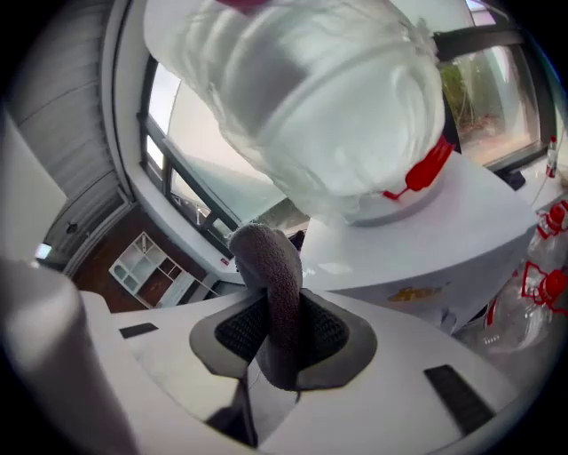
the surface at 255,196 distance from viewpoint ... 108cm
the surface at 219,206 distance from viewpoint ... 130cm
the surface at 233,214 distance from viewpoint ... 137cm
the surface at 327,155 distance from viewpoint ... 10cm
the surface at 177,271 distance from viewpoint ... 216cm
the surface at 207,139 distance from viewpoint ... 85cm
